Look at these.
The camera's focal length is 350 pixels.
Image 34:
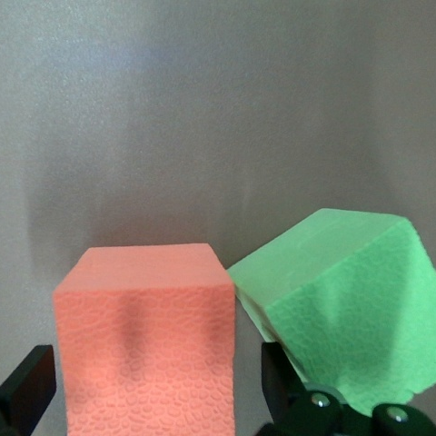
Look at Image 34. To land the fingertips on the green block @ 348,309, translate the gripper seven centimetres to the right, three centimetres up and four centimetres back.
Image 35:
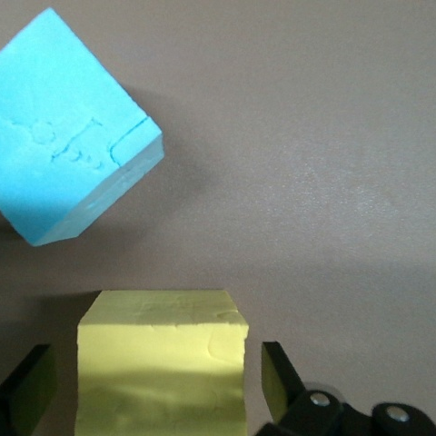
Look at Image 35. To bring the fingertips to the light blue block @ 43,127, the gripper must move four centimetres to the left, ten centimetres up and three centimetres back.
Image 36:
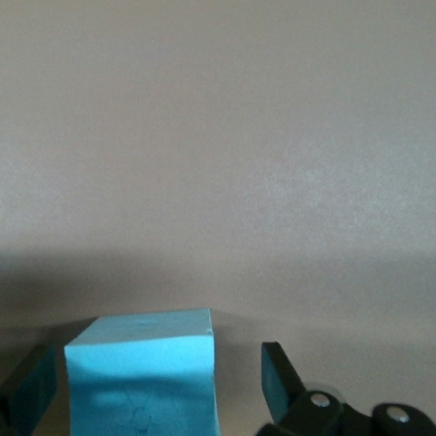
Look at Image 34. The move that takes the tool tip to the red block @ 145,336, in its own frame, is zero centimetres to the left, three centimetres up and five centimetres back.
